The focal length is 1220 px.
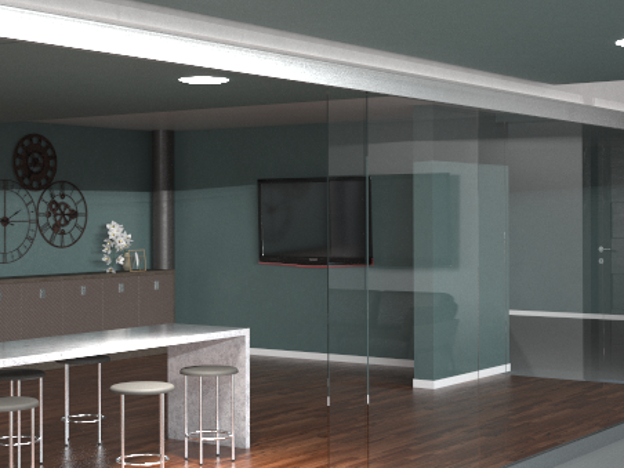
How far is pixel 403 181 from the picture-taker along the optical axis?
5.36m

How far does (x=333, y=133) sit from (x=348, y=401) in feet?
3.60

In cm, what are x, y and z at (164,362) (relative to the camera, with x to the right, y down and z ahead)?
(-136, 119, 1140)

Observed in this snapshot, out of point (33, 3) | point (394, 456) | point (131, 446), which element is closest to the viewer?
point (33, 3)

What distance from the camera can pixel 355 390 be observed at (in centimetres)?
507

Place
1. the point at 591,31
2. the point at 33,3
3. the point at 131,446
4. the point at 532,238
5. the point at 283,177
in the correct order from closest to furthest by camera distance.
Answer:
1. the point at 33,3
2. the point at 591,31
3. the point at 532,238
4. the point at 131,446
5. the point at 283,177

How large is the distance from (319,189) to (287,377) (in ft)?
6.43

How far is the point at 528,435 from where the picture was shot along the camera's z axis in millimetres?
6376

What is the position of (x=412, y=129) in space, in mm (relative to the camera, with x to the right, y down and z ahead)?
(445, -466, 5415)

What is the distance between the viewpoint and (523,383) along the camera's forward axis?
6.34 m

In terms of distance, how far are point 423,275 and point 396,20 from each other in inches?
63.3

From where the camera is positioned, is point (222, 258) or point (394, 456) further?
point (222, 258)

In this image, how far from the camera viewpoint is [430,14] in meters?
4.08

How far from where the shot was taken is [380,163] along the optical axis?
5202mm

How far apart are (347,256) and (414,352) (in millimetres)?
684

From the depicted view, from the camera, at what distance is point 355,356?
5073mm

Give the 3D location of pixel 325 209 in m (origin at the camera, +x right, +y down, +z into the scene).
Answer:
(0.12, -0.23, 11.34)

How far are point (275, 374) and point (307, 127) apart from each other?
248 centimetres

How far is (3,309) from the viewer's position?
10486 mm

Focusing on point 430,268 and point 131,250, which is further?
point 131,250

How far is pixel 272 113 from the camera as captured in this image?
1042 cm

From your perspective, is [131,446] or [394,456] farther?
[131,446]

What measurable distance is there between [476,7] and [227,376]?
3805mm
